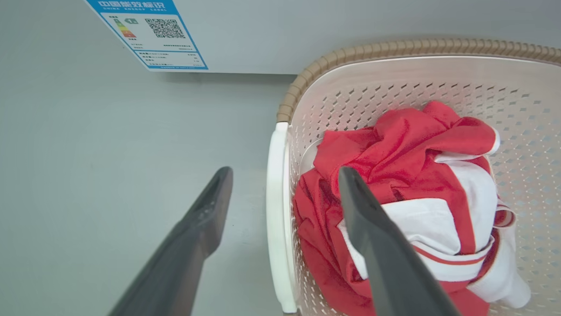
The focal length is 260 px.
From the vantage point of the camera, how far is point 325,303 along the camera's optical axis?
22.8 centimetres

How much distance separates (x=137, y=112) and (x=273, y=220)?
268 millimetres

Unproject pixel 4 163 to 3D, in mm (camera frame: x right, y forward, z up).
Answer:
(-335, 307, -7)

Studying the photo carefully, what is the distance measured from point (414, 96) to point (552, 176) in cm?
15.9

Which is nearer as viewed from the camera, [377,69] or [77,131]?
[377,69]

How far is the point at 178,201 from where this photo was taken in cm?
30.8

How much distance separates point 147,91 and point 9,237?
232 mm

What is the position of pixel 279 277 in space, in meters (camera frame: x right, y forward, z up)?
(-0.001, 0.146, -0.068)

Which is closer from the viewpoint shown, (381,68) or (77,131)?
(381,68)

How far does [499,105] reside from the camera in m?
0.246

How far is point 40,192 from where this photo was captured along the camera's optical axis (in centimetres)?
30.2

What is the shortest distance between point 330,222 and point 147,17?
0.771 ft

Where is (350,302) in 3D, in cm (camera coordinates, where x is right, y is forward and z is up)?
(6.1, 22.0, -12.5)

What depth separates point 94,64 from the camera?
0.343 m

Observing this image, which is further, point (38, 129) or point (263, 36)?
point (38, 129)

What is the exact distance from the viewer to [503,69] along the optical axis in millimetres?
212

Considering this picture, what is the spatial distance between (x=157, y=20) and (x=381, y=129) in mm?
222

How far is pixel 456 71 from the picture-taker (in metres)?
0.217

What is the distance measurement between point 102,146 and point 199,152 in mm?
118

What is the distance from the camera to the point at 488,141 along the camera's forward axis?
22.7 centimetres

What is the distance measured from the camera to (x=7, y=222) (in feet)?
0.958
